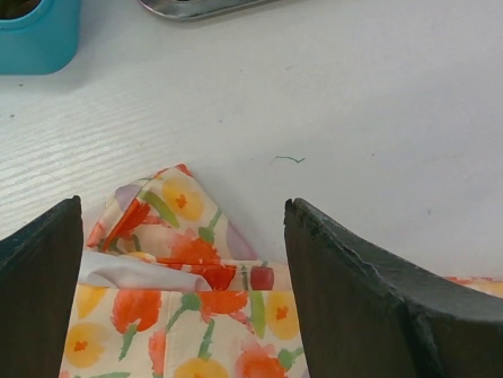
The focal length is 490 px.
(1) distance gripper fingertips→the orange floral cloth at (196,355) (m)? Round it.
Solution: 0.12
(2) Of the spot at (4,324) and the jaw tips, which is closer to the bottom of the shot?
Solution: the spot at (4,324)
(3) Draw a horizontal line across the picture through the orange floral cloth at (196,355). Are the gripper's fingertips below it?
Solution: no
